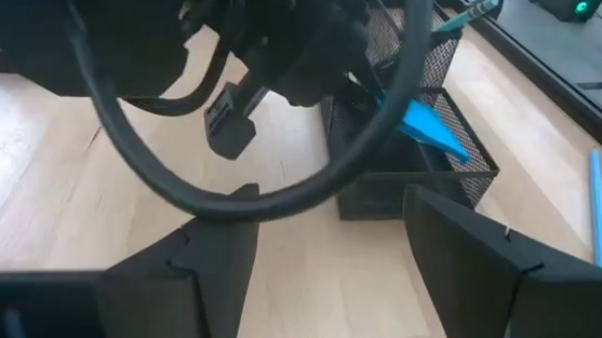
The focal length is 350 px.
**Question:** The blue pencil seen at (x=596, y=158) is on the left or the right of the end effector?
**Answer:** Right.

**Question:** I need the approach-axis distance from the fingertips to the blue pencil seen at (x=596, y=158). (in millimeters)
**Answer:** 204mm.

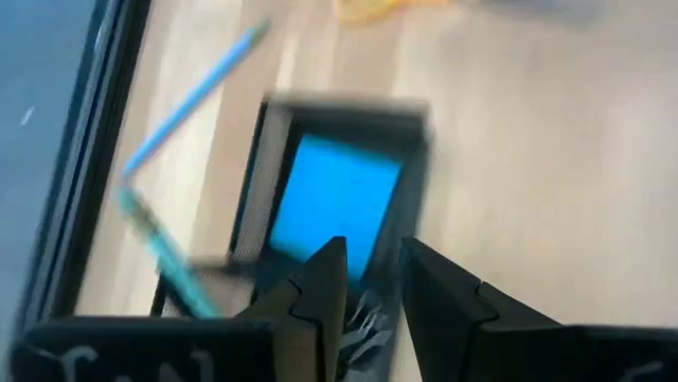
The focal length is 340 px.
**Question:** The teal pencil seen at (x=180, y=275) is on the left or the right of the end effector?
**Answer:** Left.

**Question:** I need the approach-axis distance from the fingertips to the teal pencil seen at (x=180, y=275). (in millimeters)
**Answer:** 38mm.

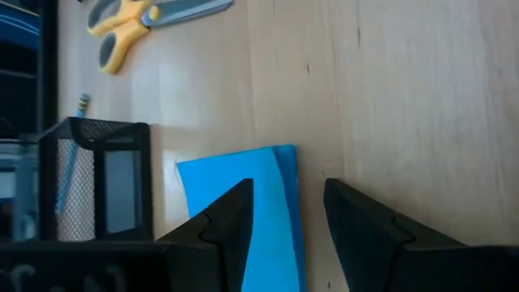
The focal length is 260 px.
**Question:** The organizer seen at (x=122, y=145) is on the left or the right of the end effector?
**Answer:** Left.

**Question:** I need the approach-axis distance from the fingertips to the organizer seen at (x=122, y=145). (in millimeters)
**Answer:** 89mm.

